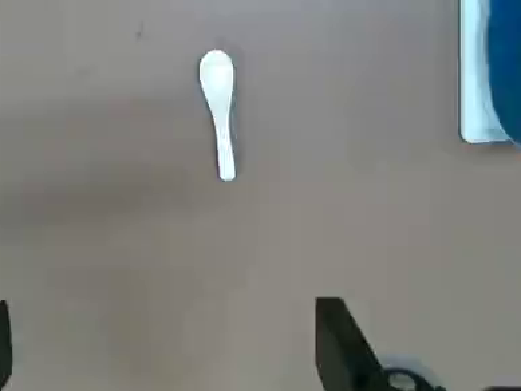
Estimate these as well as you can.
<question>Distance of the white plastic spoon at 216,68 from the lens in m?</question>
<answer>The camera sees the white plastic spoon at 216,68 at a depth of 0.559 m.</answer>
